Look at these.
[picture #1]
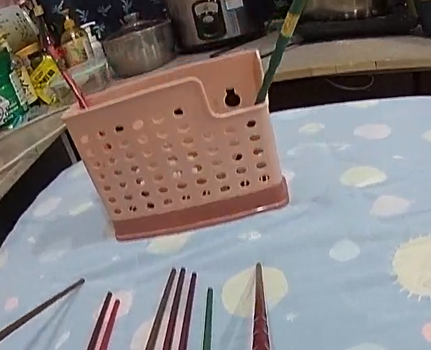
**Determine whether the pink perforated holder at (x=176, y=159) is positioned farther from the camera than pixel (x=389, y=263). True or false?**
true

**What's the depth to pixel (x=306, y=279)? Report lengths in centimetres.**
~29.9cm

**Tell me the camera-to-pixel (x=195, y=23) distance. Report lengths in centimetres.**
~98.6cm

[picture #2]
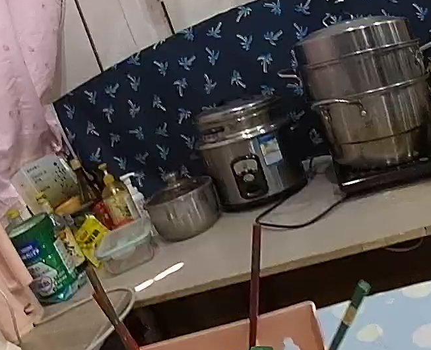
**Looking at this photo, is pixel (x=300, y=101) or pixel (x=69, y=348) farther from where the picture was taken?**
pixel (x=300, y=101)

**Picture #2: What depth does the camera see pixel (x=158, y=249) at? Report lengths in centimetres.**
~101.2cm

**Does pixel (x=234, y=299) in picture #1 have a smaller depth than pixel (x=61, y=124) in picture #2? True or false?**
true

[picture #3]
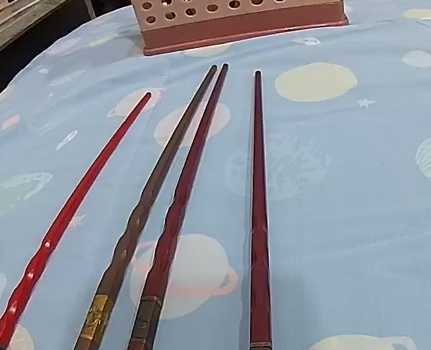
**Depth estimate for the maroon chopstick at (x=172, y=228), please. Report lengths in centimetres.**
~17.7cm

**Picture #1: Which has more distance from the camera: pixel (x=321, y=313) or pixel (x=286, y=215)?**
pixel (x=286, y=215)

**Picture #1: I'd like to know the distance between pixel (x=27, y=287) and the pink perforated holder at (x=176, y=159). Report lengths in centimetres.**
~21.5cm

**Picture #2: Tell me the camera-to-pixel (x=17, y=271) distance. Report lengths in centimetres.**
~74.4cm

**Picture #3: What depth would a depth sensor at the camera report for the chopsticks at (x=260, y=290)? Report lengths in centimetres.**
~14.1cm

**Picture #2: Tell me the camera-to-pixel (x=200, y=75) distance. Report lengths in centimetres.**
~123.0cm

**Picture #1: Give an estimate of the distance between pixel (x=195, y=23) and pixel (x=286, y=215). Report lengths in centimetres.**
~75.2cm

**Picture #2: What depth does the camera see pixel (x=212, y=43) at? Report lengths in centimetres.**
~119.0cm

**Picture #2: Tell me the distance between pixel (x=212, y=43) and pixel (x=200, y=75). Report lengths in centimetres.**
~10.7cm

